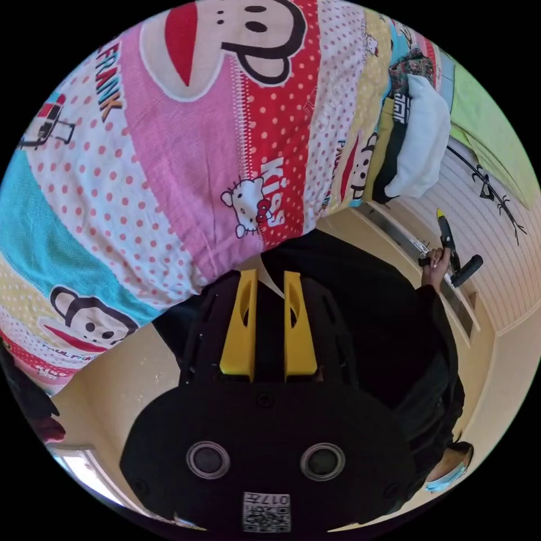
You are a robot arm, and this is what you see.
How far is the spot at [176, 149] from me, looking through this camera? ~10 centimeters
is the camera less than 9 centimeters away from the spot at [261, 392] yep
How far is the spot at [261, 392] located from the spot at [176, 149]? ~19 centimeters
